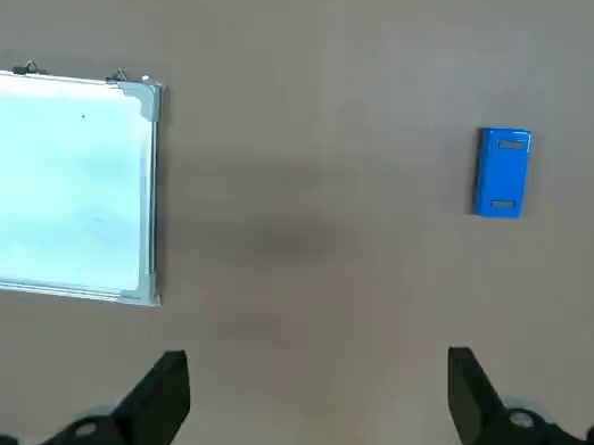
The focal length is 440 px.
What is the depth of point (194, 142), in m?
0.571
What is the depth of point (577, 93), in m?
0.543
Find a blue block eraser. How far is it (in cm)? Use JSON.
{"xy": [505, 146], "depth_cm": 52.4}
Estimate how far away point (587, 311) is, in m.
0.588
